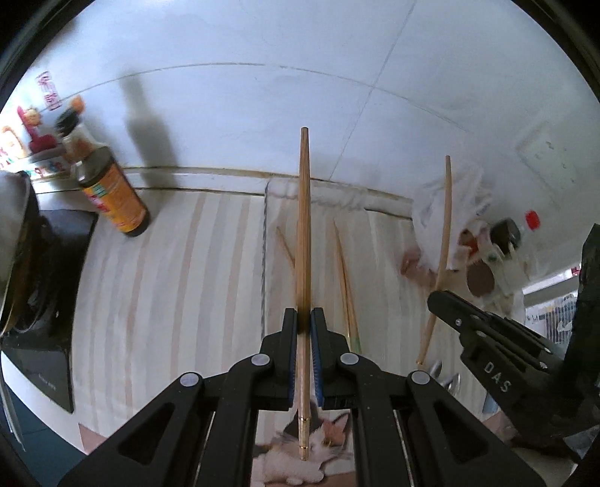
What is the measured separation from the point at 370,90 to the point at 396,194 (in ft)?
0.71

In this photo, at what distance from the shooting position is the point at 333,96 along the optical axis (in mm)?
209

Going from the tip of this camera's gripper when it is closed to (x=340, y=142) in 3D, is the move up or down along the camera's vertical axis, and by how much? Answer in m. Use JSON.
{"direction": "up", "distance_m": 0.183}

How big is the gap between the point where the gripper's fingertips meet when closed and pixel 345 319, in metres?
0.22

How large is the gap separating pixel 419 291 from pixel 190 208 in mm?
419

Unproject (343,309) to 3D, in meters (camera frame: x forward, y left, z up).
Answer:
(0.335, -0.061, -0.083)

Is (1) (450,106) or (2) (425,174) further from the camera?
(2) (425,174)

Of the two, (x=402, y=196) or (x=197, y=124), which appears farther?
(x=402, y=196)

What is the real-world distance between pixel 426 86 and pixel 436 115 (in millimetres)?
46

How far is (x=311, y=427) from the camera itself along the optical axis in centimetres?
26.1

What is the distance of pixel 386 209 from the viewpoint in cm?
40.4

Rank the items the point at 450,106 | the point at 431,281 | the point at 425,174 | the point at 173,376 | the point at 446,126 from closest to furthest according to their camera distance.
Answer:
1. the point at 450,106
2. the point at 446,126
3. the point at 173,376
4. the point at 425,174
5. the point at 431,281

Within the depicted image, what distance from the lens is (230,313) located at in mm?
302

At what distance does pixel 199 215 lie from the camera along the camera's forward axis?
343 mm

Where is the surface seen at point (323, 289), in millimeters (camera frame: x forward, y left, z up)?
(339, -30, -53)

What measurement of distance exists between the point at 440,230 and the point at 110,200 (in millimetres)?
460

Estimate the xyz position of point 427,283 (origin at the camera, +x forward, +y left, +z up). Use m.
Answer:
(0.374, -0.227, -0.053)

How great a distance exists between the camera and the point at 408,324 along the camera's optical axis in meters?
0.35

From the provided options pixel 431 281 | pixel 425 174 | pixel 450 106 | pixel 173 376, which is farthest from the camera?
pixel 431 281

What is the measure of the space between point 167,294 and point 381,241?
1.175ft

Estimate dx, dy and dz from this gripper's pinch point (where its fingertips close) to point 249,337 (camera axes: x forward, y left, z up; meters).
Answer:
(0.165, 0.073, -0.080)

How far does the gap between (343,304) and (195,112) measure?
0.34 meters

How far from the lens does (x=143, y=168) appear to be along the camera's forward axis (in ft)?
1.01

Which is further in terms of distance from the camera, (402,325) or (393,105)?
(402,325)

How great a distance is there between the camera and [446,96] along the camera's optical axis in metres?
0.18

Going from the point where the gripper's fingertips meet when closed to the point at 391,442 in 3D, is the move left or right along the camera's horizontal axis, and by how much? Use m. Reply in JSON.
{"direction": "right", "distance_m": 0.022}

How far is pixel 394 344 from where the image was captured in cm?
32.9
